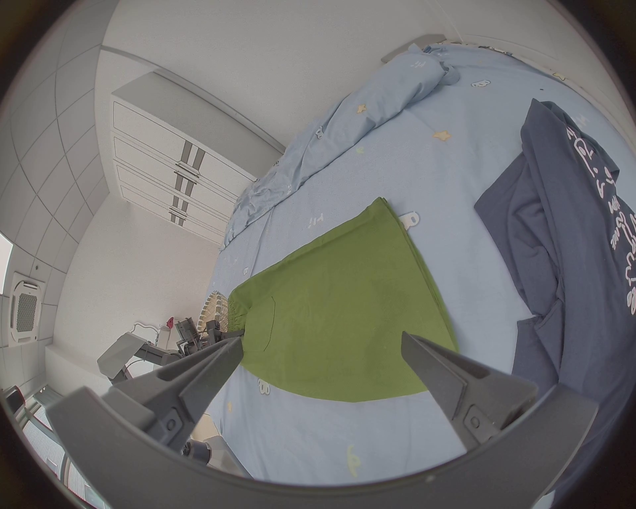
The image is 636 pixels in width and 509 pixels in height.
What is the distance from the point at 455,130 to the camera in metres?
0.22

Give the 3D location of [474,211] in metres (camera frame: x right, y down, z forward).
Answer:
(0.204, -0.057, 0.171)

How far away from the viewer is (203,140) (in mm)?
992

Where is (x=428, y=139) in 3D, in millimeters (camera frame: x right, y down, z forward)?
(221, -229, 262)

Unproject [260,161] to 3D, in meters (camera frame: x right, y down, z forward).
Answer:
(-0.490, -0.810, 1.346)

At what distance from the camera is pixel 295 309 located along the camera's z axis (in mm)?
320

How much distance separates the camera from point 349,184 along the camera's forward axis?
39.0 centimetres

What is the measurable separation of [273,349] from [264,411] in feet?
0.51

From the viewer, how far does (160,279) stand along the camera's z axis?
7.341 ft

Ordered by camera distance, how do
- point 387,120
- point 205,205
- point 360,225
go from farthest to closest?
point 205,205 > point 387,120 > point 360,225

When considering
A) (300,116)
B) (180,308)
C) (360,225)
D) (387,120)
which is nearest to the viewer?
(360,225)

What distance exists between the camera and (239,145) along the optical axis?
1.22m

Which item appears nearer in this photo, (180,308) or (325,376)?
(325,376)

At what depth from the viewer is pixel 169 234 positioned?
2.13 meters

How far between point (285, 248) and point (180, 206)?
6.497ft

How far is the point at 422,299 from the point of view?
181mm

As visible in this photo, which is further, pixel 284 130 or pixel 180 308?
pixel 180 308

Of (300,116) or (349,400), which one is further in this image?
(300,116)

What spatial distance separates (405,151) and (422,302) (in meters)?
0.30

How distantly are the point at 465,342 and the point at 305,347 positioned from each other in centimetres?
22.4

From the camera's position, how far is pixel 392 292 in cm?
21.3

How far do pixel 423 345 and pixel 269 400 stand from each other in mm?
373

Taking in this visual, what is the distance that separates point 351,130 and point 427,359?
56.3 centimetres
